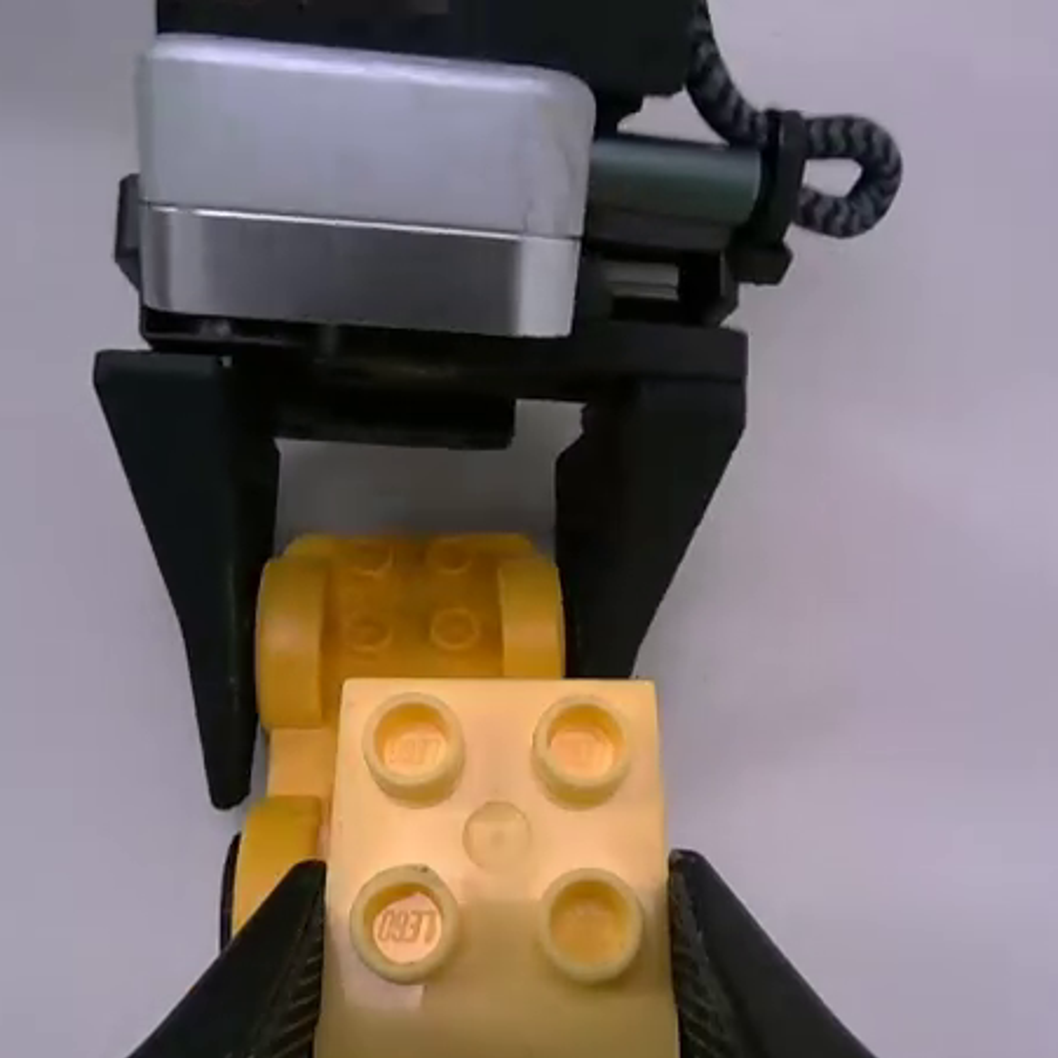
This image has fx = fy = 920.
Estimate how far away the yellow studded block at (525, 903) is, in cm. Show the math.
Physical size ≈ 3.1 cm
Endpoints: (327, 903), (665, 903)
Size in pixels = 665 − 327 = 338 px
Distance = focal length × physical size / size in pixels = 920 × 3.1 / 338 = 8.4 cm
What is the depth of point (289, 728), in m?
0.161
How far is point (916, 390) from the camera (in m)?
0.241
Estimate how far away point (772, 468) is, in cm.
22.6
